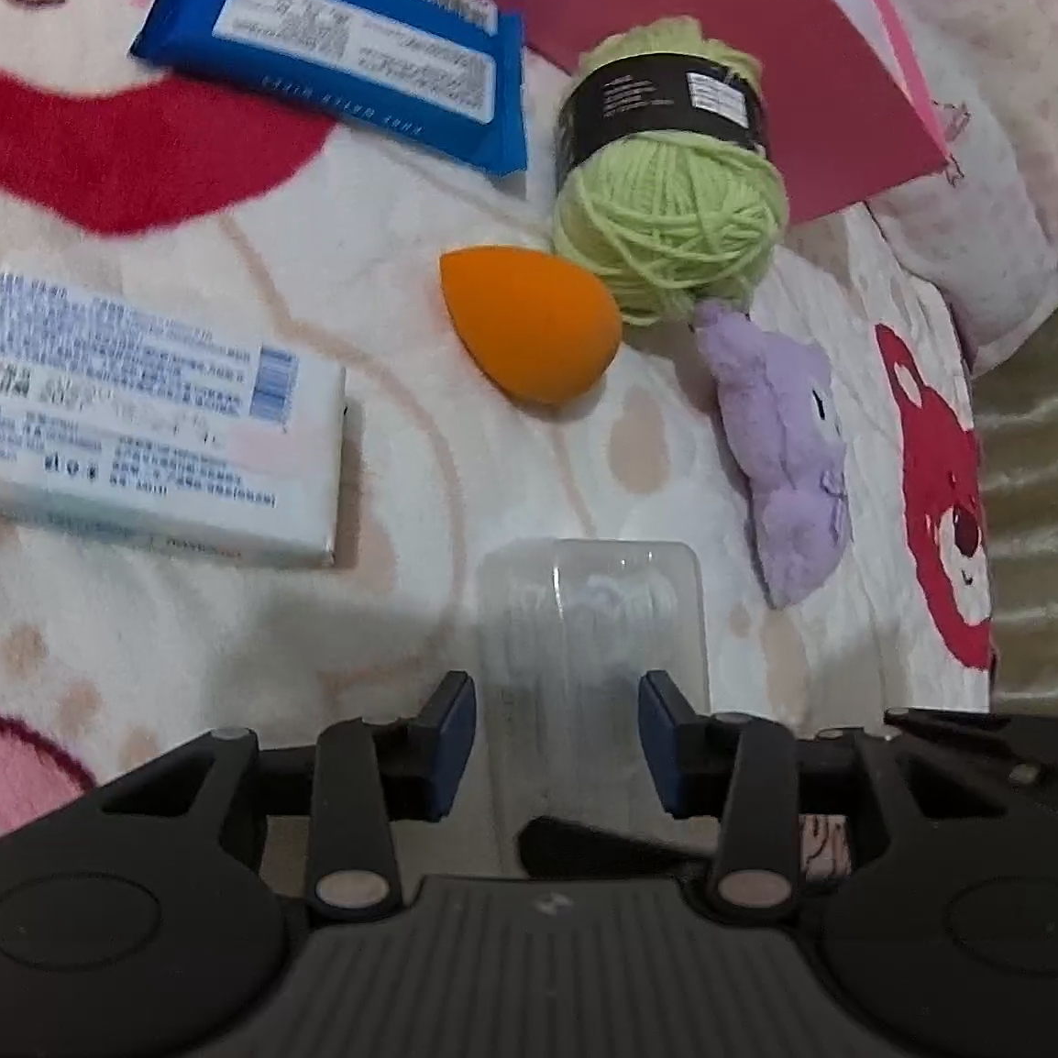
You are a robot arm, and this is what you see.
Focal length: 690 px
A straight line from the green yarn ball at 677,219 to the blue wipes pack at 402,49 would be 9.8 cm long.
In reality, the orange sponge at 539,323 is 4.5 cm wide.
Of the blue wipes pack at 402,49 and the pink box at 850,112, the one farther from the camera is the pink box.
The orange sponge at 539,323 lies at roughly 17.0 cm from the camera.
